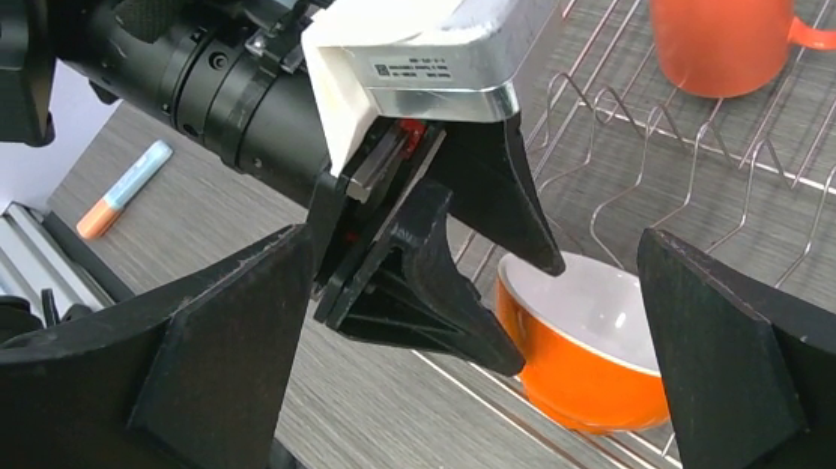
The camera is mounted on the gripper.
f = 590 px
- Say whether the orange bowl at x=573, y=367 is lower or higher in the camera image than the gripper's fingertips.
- lower
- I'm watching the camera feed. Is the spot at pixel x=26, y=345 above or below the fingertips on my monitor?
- below
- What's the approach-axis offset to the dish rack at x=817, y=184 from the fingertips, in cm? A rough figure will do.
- roughly 14 centimetres
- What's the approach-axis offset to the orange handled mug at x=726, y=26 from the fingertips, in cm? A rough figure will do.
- roughly 18 centimetres
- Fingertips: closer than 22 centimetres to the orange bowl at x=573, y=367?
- yes
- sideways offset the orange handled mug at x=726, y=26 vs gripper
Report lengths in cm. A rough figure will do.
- right: 13 centimetres
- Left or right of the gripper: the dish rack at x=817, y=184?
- right
